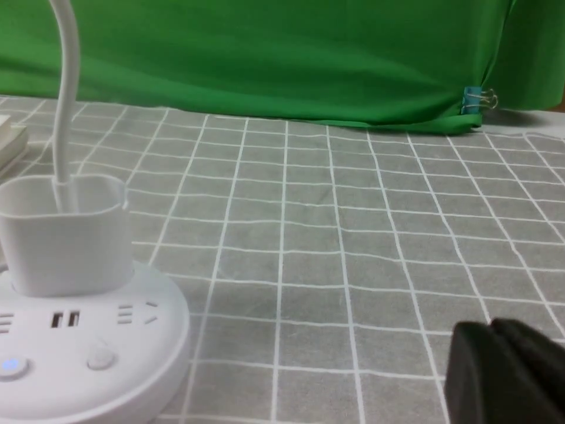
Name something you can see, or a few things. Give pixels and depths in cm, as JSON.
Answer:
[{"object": "binder clip", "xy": [474, 99], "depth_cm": 62.3}]

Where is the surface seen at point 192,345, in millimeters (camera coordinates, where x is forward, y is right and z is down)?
(327, -55, 82)

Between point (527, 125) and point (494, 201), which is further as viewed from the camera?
point (527, 125)

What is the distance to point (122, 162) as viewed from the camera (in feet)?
1.72

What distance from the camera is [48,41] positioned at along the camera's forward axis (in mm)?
638

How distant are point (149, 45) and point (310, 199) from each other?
0.949 feet

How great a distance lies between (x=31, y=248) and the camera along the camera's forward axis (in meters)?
0.29

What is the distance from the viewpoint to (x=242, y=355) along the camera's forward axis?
12.72 inches

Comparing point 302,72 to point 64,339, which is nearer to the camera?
point 64,339

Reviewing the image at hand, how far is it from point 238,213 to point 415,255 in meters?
0.15

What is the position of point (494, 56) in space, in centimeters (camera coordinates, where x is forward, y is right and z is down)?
(60.2, 23.8, -17.4)

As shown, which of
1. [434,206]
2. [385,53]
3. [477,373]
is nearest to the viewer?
[477,373]

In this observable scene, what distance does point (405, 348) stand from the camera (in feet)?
1.10

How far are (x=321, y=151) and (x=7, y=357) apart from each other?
376 mm

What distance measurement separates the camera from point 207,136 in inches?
23.10

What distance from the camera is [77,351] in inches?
11.07

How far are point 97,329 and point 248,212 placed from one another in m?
0.19

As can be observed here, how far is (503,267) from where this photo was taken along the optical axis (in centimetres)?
41.4
